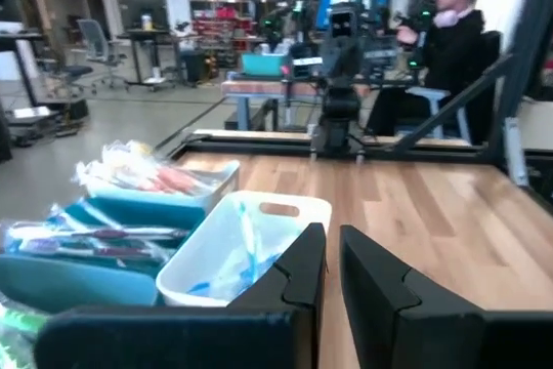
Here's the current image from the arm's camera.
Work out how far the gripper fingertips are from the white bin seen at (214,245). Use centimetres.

31.9 centimetres

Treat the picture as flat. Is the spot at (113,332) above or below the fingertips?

below

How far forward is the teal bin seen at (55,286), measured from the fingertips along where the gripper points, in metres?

0.175 metres

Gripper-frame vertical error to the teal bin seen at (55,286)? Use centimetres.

down by 14.9 centimetres

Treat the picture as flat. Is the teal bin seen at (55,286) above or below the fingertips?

below

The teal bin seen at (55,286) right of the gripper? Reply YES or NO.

NO

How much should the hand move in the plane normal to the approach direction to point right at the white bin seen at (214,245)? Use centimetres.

left by 11.7 centimetres, down by 14.9 centimetres

